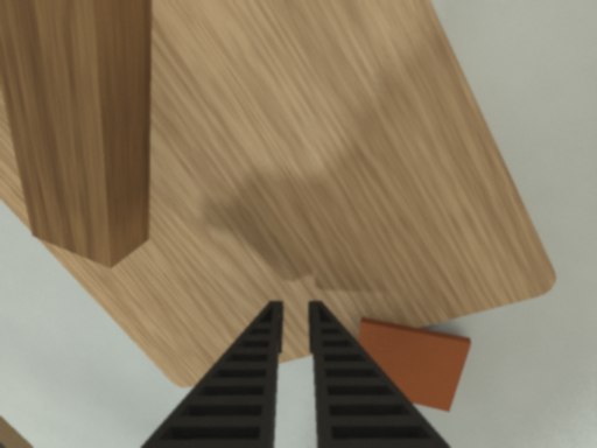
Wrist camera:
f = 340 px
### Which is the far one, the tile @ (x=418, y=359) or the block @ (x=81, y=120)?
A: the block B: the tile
B

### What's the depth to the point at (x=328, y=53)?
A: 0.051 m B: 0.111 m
B

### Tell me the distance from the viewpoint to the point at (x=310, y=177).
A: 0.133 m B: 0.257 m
A

